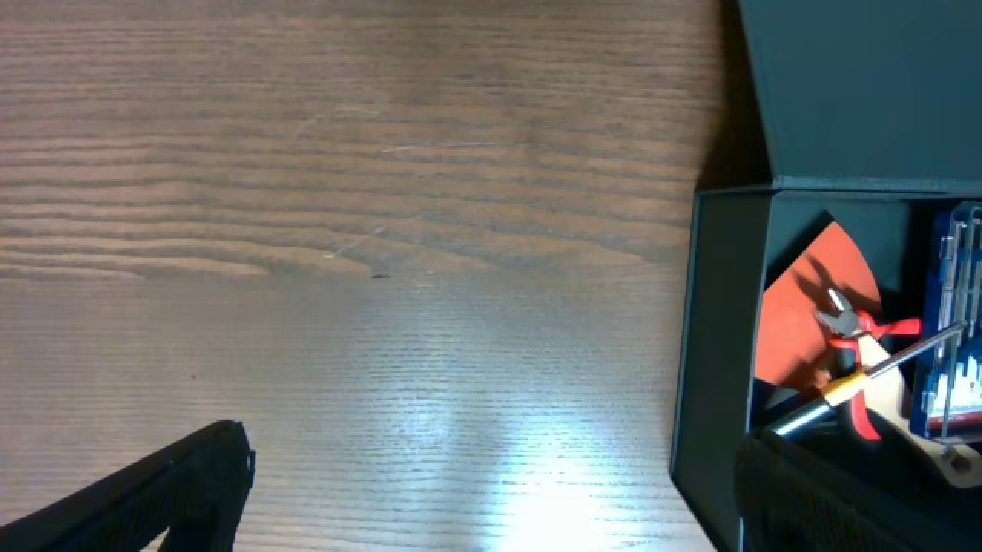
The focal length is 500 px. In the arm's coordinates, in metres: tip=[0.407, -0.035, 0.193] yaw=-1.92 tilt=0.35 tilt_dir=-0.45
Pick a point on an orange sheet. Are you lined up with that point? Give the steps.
Orange sheet: at (830, 266)
Going straight down, the gripper lands at: (480, 297)
Gap right in the picture ≈ 0.199 m
Gap up in the picture ≈ 0.023 m
Picture right, in the arm's axes = (cos(yaw), sin(yaw)) = (cos(-1.92), sin(-1.92)) = (-0.342, -0.940)
Picture up, in the arm's axes = (-sin(yaw), cos(yaw)) = (0.940, -0.342)
Move = gap right × picture right + gap up × picture up = 0.199 × (-0.342, -0.940) + 0.023 × (0.940, -0.342) = (-0.046, -0.195) m
New position = tip + move = (0.407, -0.035) + (-0.046, -0.195) = (0.361, -0.230) m
Length of the move = √((-0.046)² + (-0.195)²) = 0.200 m
Lined up (within 0.02 m)? 0.200 ≥ 0.02, so no
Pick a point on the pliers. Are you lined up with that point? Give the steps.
Pliers: at (850, 324)
Going straight down, the gripper lands at: (480, 297)
Gap right in the picture ≈ 0.197 m
Gap up in the picture ≈ -0.007 m
Picture right, in the arm's axes = (cos(yaw), sin(yaw)) = (cos(-1.92), sin(-1.92)) = (-0.342, -0.940)
Picture up, in the arm's axes = (-sin(yaw), cos(yaw)) = (0.940, -0.342)
Move = gap right × picture right + gap up × picture up = 0.197 × (-0.342, -0.940) + (-0.007) × (0.940, -0.342) = (-0.074, -0.183) m
New position = tip + move = (0.407, -0.035) + (-0.074, -0.183) = (0.333, -0.218) m
Length of the move = √((-0.074)² + (-0.183)²) = 0.197 m
Lined up (within 0.02 m)? 0.197 ≥ 0.02, so no
